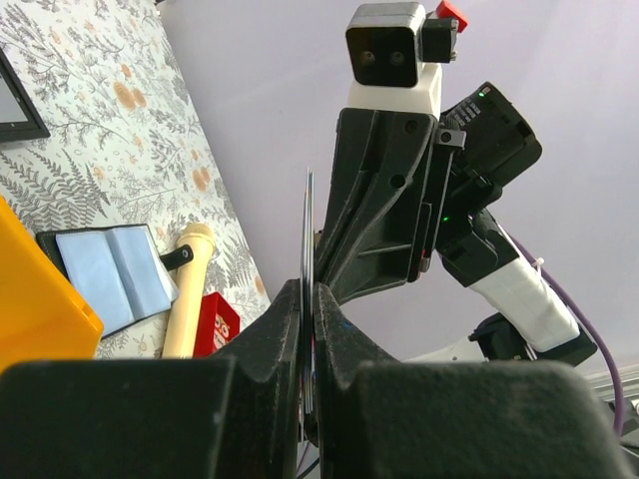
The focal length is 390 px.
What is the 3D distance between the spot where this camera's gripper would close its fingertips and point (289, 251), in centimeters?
69.7

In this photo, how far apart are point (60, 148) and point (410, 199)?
0.349m

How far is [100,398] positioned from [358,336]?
6.7 cm

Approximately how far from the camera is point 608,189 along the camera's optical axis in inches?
28.13

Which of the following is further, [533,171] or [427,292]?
[427,292]

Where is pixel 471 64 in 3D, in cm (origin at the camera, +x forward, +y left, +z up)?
(71.0, -29.2, 32.7)

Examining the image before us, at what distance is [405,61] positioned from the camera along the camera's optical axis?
22.6 centimetres

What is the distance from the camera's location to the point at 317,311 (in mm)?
112

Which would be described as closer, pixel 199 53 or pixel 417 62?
pixel 417 62

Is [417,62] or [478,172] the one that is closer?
[417,62]

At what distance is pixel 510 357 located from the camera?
0.484 meters

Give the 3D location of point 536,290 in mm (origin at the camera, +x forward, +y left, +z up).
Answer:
(400, -231, -50)

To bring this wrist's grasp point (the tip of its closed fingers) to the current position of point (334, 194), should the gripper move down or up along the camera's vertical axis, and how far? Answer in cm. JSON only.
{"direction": "up", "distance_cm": 4.6}

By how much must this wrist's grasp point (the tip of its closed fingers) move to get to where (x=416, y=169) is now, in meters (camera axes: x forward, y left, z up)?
(0.076, -0.062, 0.061)

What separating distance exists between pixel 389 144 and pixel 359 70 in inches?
2.25

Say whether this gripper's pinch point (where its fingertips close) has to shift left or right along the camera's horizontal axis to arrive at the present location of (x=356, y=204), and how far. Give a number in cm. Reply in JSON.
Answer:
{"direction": "right", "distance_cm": 2.6}

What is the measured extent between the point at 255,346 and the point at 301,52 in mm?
799

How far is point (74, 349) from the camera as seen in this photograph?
25.2 centimetres

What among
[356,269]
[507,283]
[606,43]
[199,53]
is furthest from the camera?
[199,53]

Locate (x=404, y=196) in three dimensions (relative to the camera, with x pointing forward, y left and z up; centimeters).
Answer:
(23.1, -5.5, 2.8)

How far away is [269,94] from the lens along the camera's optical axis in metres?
0.793

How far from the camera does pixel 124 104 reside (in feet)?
1.716

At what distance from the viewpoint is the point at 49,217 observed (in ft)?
1.118

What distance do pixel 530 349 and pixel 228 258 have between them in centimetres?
47.4

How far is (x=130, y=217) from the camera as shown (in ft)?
1.491

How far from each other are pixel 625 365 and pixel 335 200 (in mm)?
890

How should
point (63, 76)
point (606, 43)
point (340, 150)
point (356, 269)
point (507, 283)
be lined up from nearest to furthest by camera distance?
point (356, 269)
point (340, 150)
point (507, 283)
point (63, 76)
point (606, 43)
